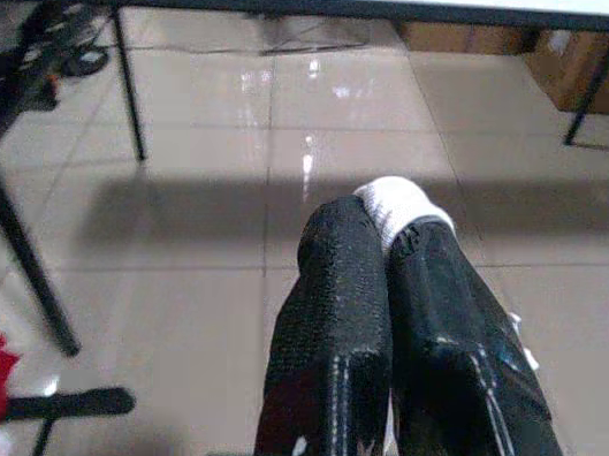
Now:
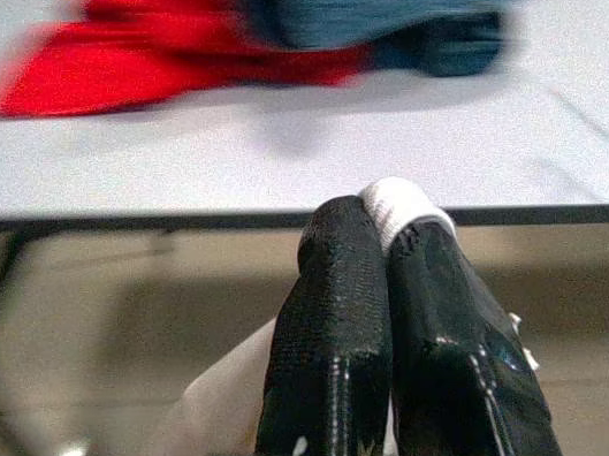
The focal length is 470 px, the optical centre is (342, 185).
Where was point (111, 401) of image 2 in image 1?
[94, 264]
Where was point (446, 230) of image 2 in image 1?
on the gripper
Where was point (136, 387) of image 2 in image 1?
[116, 254]
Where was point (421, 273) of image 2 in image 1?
on the gripper
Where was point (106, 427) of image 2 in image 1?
[90, 283]
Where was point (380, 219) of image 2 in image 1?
on the gripper
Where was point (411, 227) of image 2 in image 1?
on the gripper
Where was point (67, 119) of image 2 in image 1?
out of view
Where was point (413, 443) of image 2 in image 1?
on the gripper
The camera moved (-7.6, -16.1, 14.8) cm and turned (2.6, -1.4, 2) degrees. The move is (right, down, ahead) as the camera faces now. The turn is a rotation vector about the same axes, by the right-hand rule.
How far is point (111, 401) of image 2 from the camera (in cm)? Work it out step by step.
Match in image 1: (94, 264)
Lens distortion: small
Corrected for the turn = (94, 264) rotated by (-2.6, 1.4, -2) degrees = (110, 293)
Parallax in y = 293 − 401 = -108 px
Pixels from centre = 293 − 185 = 108 px
Depth = (focal length × move down − pixels from centre × move ahead) ÷ parallax = (470 × (-16.1) − 108 × 14.8) ÷ (-108) = (-7567 − 1598.4) ÷ (-108) = -9165.4 ÷ (-108) = 84.9 cm
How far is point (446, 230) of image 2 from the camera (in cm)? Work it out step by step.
Match in image 1: it moves with the camera, so can't triangulate
Depth ≈ 7.8 cm
